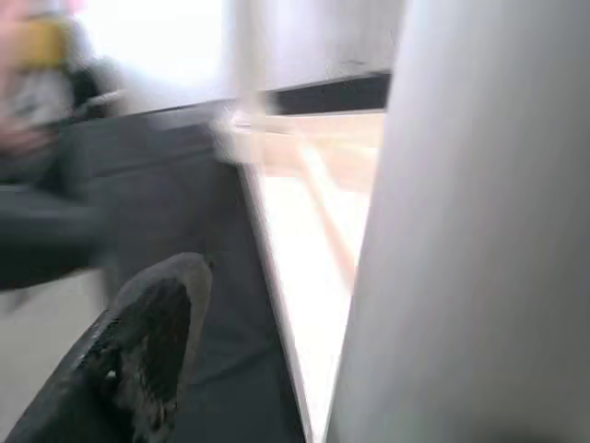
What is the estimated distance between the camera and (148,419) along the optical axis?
0.07 metres

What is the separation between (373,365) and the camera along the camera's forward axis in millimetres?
64

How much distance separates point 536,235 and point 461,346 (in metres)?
0.02

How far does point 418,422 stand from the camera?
0.06 metres

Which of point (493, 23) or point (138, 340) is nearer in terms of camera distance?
point (493, 23)

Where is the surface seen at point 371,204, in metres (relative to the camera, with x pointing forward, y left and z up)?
(0.066, -0.014, 0.002)

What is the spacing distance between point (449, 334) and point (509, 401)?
0.53 inches

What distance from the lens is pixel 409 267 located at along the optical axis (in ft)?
0.18

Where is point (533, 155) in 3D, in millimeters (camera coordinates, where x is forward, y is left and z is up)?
(42, -27, 7)

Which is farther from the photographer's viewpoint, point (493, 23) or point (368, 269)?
point (368, 269)

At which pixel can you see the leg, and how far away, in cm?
(480, 232), 4.8 cm

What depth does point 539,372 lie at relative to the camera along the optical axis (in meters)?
0.05

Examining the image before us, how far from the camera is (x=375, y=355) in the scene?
0.206ft

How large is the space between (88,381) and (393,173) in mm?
58

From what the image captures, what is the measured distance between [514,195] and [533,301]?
15 mm

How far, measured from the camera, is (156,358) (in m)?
0.07

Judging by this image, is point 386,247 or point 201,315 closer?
point 386,247

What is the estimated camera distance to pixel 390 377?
62 mm
